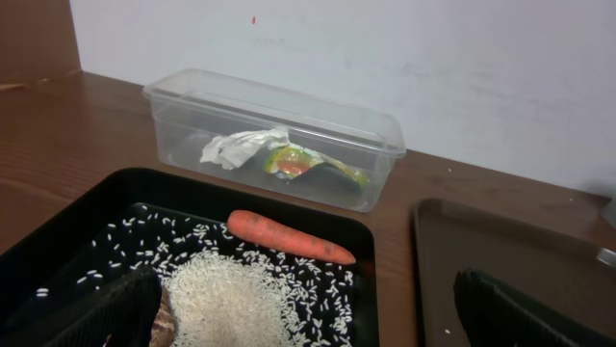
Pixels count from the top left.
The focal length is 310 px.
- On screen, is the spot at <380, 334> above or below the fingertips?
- In the picture, the spot at <380, 334> is below the fingertips.
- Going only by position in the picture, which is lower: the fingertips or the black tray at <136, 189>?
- In the picture, the fingertips appear lower than the black tray at <136, 189>.
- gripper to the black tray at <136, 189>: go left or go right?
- From what I can see, left.
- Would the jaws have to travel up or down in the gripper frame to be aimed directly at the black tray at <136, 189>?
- Shift down.
